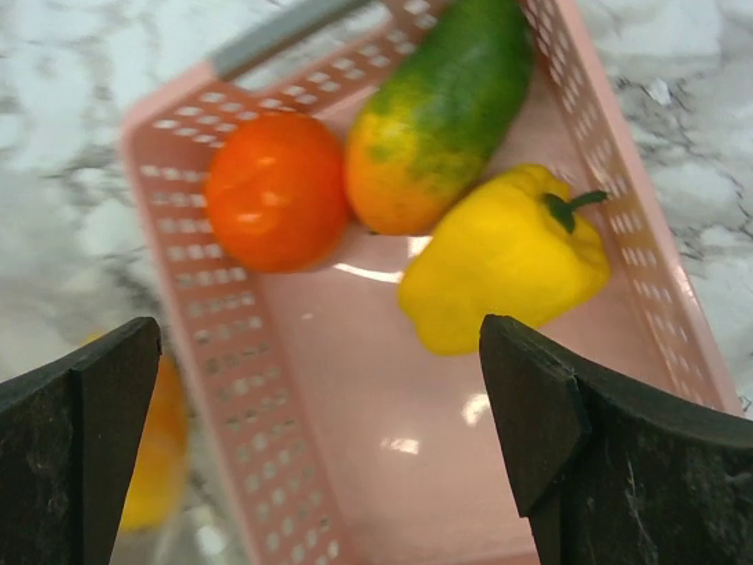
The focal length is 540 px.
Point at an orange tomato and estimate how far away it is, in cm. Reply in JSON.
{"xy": [278, 210], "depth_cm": 27.0}
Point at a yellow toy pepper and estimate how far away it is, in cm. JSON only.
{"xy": [514, 251], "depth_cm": 21.4}
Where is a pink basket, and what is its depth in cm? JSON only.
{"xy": [358, 451], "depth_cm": 31.6}
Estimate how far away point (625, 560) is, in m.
0.077
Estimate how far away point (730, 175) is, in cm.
24.8
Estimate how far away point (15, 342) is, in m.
0.410
